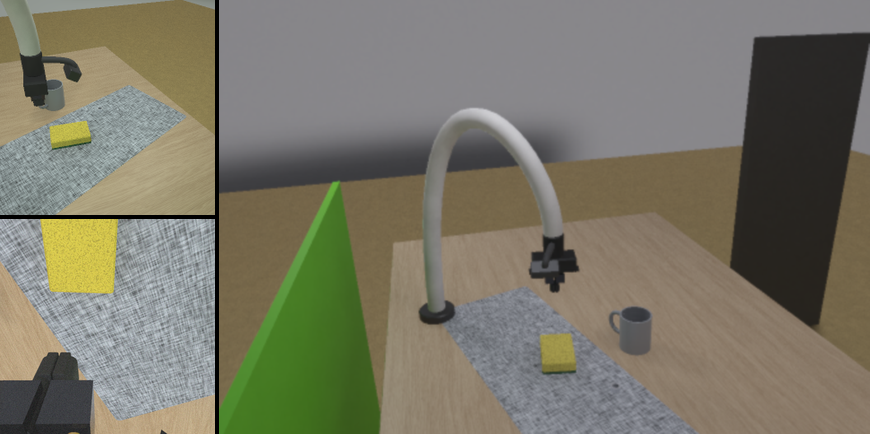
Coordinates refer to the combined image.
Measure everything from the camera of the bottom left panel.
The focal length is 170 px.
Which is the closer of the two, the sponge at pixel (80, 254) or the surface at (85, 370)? The sponge at pixel (80, 254) is nearer the lens.
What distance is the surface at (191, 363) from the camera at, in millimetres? About 287 mm.
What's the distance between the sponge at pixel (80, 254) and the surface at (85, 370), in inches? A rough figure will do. That's roughly 7 in.
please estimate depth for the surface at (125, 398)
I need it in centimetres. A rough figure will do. 33 cm from the camera.
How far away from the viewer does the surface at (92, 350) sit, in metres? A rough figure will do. The depth is 0.27 m.
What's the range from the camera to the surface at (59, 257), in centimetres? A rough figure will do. Roughly 17 cm.
